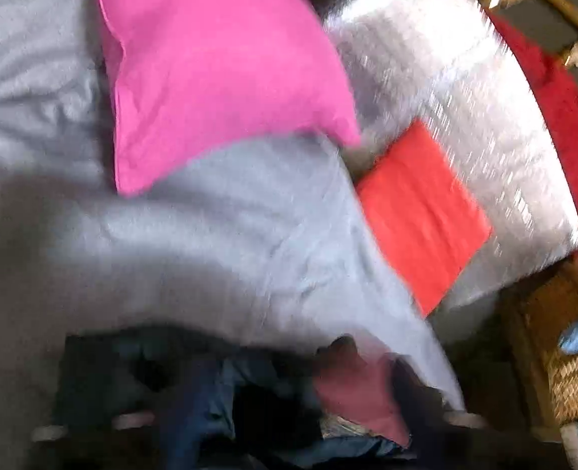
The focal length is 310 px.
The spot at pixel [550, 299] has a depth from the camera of 621 mm.
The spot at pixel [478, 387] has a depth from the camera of 918 mm.
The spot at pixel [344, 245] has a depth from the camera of 445 mm.
